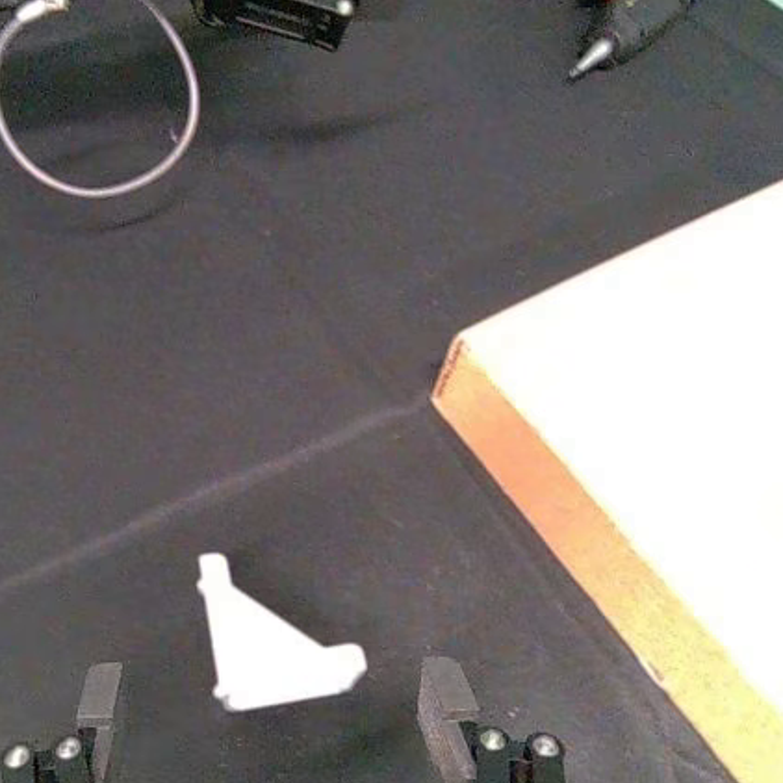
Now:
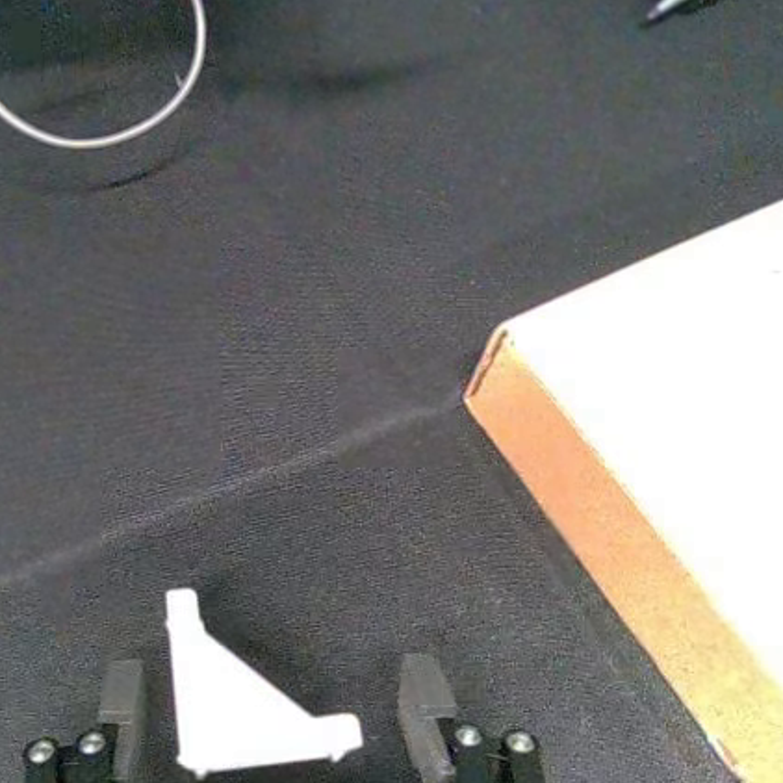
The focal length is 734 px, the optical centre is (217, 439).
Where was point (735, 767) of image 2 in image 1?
[663, 682]
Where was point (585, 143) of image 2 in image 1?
[523, 182]
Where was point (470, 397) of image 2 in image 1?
[437, 397]
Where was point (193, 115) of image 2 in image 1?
[188, 166]
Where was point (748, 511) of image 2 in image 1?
[668, 480]
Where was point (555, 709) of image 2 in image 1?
[519, 646]
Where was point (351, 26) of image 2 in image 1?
[320, 86]
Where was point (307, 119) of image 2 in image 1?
[286, 167]
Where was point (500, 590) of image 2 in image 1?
[469, 553]
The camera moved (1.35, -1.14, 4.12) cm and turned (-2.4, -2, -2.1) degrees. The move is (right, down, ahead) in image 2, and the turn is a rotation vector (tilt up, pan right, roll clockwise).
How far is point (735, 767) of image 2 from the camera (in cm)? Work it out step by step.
Match in image 1: (663, 682)
Lens distortion: small
Corrected for the turn = (663, 682) rotated by (2.4, 2, 2.1) degrees = (684, 670)
Shift in y = 670 - 767 = -97 px
Pixels from centre = 670 - 439 = 231 px
Depth = (focal length * move down - pixels from centre * move ahead) / shift = (734 * (-1.14) - 231 * 4.12) / (-97) = (-836.76 - 951.72) / (-97) = -1788.48 / (-97) = 18.4 cm
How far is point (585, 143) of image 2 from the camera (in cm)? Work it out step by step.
Match in image 1: (523, 182)
Lens distortion: small
Corrected for the turn = (523, 182) rotated by (2.4, 2, 2.1) degrees = (569, 155)
Shift in x = 569 - 585 = -16 px
Pixels from centre = 569 - 217 = 352 px
Depth = (focal length * move right - pixels from centre * move ahead) / shift = (734 * 1.35 - 352 * 4.12) / (-16) = (990.9 - 1450.24) / (-16) = -459.34 / (-16) = 28.7 cm
